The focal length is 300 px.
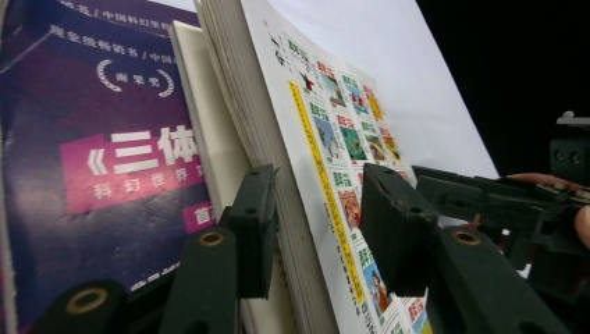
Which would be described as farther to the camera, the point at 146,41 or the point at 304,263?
the point at 146,41

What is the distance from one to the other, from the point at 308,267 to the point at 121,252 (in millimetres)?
62

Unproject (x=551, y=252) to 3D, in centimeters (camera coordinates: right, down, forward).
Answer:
(18.1, 6.0, 21.1)

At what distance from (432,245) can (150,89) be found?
0.121m

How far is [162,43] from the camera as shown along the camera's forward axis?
14.2 cm

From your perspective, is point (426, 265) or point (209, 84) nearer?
point (426, 265)

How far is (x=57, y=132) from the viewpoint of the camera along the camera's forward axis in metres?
0.099

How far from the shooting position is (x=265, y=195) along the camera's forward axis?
0.081 metres

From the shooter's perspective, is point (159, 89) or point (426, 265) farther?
point (159, 89)

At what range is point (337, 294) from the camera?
9.8 cm

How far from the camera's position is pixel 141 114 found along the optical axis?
0.398ft

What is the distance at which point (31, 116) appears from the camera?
95 millimetres

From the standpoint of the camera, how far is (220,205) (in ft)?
0.410

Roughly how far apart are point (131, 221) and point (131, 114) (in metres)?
0.043

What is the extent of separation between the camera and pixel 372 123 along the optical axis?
0.729 ft

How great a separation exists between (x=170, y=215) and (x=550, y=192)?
23.6cm

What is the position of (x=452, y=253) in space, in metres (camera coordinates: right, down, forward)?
(0.033, 0.018, 0.062)

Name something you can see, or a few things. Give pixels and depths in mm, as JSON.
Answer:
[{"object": "purple book", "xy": [105, 152], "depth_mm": 107}]
